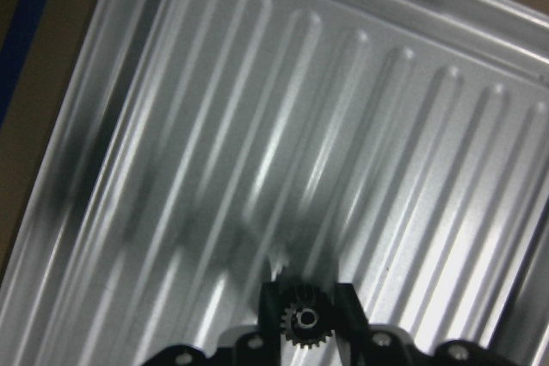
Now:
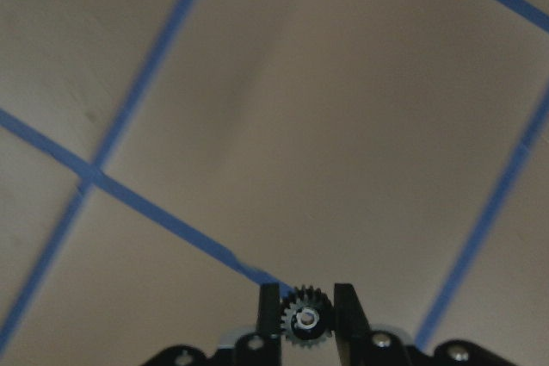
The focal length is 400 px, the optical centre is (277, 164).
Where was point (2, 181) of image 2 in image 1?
out of view
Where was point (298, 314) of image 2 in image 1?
moved
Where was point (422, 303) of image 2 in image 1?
out of view
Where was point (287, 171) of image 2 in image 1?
out of view
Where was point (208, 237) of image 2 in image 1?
out of view
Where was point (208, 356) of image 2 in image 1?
on the gripper
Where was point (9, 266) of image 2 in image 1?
out of view
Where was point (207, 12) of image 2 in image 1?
out of view
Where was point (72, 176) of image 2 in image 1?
out of view
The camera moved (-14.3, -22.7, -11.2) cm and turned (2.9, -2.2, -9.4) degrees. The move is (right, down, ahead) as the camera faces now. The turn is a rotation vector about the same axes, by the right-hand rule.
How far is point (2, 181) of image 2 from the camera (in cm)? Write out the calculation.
Match in image 1: out of view, so can't triangulate
Depth by eye: about 26.9 cm
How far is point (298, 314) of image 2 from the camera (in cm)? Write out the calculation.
Match in image 1: it moved, so can't triangulate
Depth by eye: about 15.2 cm
